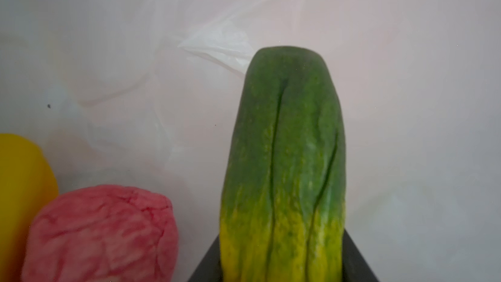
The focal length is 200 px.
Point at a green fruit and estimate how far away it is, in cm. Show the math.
Pixel: (284, 190)
Opposite edges: (226, 171), (345, 173)
Size in pixels = √((345 - 226)² + (173 - 171)²) = 119 px
True size ≈ 3.9 cm
Depth = focal length · true size / size in pixels = 200 · 3.9 / 119 = 6.6 cm
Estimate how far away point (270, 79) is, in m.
0.075
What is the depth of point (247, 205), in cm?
6.0
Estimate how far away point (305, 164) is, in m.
0.063
